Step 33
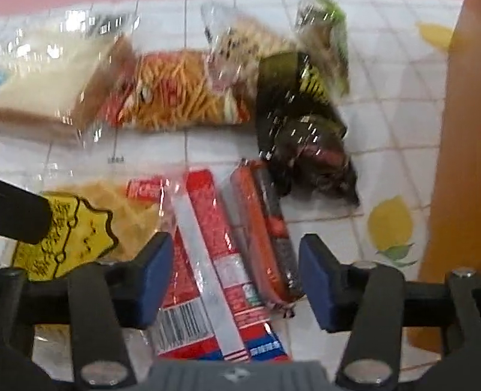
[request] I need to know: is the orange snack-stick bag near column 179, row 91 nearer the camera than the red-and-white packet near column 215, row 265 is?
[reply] no
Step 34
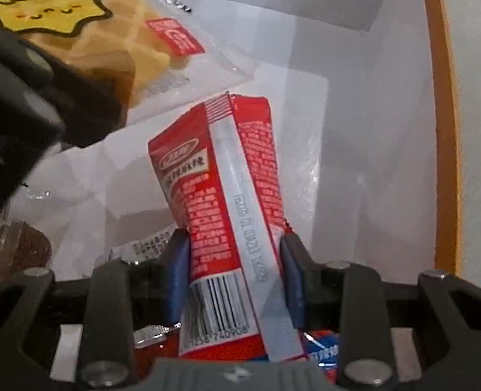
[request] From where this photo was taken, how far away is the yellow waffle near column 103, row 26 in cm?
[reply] 11.8
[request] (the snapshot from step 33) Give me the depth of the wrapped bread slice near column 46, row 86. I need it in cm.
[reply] 28.3
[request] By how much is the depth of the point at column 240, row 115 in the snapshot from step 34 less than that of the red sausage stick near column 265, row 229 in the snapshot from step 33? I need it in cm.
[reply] 8.7
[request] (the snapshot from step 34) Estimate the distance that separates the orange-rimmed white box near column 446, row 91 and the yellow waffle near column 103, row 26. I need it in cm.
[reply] 12.6
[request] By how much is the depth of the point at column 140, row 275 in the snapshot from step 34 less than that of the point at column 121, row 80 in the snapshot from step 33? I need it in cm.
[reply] 19.0
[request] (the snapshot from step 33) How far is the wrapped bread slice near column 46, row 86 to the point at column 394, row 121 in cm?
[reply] 24.7
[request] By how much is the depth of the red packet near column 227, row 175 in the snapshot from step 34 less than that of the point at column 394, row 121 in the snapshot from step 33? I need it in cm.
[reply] 16.9
